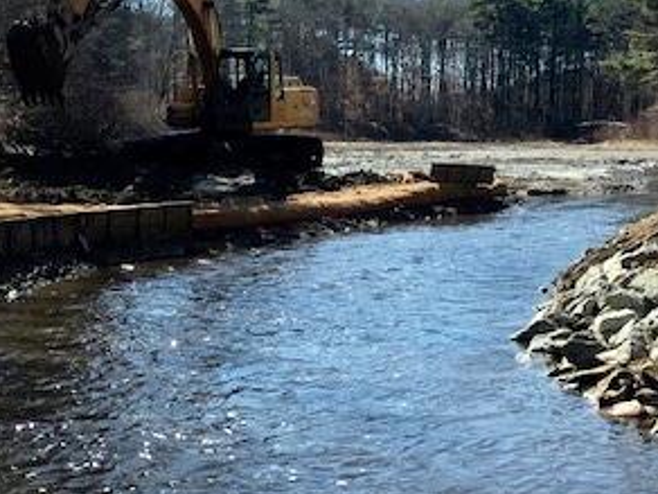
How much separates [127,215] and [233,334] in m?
5.99

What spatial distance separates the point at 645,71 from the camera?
5902 cm

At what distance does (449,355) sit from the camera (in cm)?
1133

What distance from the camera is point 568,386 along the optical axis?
9.84m

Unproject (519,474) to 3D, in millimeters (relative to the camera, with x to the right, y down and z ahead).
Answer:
(1166, 1390, 7473)

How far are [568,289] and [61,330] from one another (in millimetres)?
5638

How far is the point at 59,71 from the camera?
18.9 m

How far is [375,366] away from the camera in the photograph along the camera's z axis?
35.3 ft

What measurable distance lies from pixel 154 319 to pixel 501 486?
248 inches

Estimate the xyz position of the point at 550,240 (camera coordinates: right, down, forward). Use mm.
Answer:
(3849, -118, 20994)

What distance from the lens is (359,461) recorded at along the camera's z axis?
307 inches

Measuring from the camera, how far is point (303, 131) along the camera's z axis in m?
27.4

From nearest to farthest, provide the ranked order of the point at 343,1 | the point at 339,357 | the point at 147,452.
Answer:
the point at 147,452, the point at 339,357, the point at 343,1

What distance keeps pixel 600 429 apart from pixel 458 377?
6.57 ft

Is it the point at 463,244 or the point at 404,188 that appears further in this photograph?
the point at 404,188

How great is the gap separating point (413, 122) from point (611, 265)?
198 feet

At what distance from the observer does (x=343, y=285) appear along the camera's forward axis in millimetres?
15708

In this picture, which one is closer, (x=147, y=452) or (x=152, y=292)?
(x=147, y=452)

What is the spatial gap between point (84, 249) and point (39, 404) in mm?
7736

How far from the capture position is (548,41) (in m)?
75.6

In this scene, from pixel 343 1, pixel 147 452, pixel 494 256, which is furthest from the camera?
pixel 343 1

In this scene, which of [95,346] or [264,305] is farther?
[264,305]

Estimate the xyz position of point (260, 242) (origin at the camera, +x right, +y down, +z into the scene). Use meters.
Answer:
(-1.12, -0.08, 19.82)
